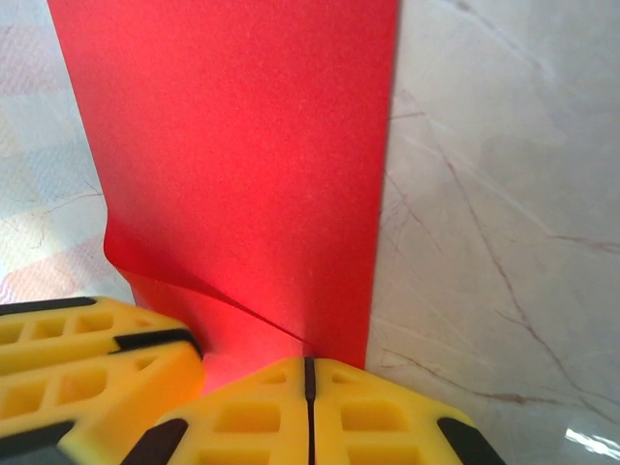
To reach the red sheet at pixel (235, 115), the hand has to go left.
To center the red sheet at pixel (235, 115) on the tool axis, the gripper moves 15 mm left and 60 mm up.
